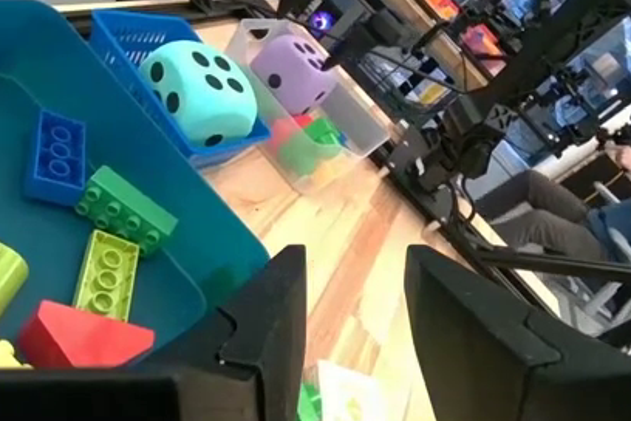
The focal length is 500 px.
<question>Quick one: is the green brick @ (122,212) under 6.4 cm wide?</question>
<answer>yes</answer>
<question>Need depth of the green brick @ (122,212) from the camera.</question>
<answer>approx. 33.5 cm</answer>
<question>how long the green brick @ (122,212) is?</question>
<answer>approx. 6.2 cm</answer>
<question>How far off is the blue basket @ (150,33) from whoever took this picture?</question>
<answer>approx. 46.3 cm</answer>
